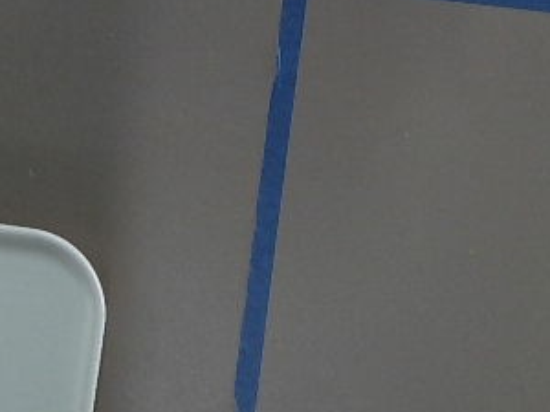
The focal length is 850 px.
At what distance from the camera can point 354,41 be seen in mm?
356

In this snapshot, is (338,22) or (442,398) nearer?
(338,22)

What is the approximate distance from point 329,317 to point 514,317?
0.254 ft

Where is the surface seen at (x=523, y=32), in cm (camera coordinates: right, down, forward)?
(10.3, -7.3, 36.1)

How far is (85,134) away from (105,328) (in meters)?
0.08

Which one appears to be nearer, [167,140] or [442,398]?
[167,140]

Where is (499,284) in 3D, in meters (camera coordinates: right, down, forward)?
(0.093, 0.032, 0.374)

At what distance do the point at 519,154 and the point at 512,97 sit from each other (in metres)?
0.02

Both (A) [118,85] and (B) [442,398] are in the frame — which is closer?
(A) [118,85]

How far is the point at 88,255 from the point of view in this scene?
14.06 inches

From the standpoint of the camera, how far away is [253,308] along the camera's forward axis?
366 millimetres

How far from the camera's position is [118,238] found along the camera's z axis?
35.7 cm

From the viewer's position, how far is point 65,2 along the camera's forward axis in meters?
0.34

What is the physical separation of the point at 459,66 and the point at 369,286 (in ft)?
0.33

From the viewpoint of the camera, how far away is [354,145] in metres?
0.36

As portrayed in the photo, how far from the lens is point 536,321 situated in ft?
1.24

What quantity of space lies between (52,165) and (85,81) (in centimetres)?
3.8

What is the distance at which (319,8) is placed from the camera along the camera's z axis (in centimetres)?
35.3

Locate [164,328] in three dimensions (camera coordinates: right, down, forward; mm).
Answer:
(-47, 52, 364)

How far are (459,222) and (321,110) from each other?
74 millimetres

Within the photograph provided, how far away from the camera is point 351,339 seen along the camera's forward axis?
1.218ft
